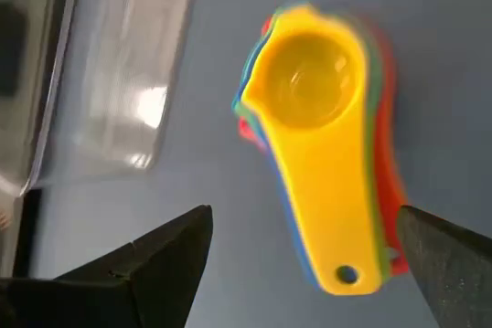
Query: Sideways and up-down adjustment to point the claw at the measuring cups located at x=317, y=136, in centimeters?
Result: right: 0.7, up: 2.3
